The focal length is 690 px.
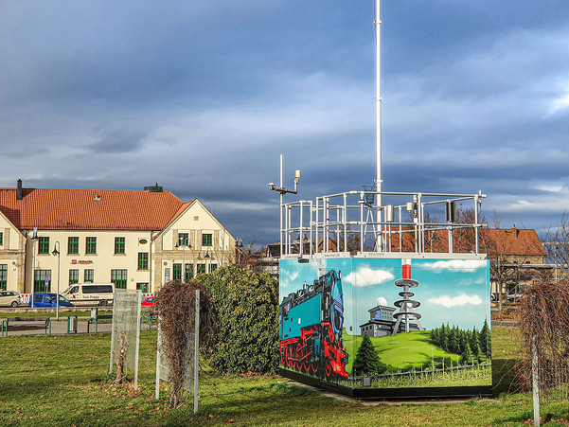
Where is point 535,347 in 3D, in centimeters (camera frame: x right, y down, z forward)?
(387, 208, 1086)

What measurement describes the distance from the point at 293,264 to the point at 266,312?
2.38 m

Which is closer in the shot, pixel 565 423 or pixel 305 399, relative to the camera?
pixel 565 423

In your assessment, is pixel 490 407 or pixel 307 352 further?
pixel 307 352

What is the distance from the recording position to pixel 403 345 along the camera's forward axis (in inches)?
536

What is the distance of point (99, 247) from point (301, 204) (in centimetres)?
5330

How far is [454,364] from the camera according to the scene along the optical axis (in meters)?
13.8

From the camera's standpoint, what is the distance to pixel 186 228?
65.9 m

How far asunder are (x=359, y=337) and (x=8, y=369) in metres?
10.5

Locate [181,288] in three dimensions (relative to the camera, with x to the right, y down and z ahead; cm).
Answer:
(-194, 141, 1289)

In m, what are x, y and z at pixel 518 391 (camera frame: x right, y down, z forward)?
(4.51, 3.44, 13.56)

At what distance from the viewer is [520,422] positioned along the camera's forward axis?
11203 millimetres

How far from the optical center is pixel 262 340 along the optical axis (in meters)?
17.7

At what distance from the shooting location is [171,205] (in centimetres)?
7144

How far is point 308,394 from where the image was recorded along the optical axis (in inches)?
566

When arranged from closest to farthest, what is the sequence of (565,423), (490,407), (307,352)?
(565,423) < (490,407) < (307,352)

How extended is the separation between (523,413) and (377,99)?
8.50m

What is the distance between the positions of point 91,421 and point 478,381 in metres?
7.50

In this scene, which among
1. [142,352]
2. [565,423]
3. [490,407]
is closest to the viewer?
[565,423]

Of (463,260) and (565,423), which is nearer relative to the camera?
(565,423)

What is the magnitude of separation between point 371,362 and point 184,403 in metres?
3.70

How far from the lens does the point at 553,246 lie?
50.2 meters

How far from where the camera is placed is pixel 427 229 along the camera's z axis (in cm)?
1545
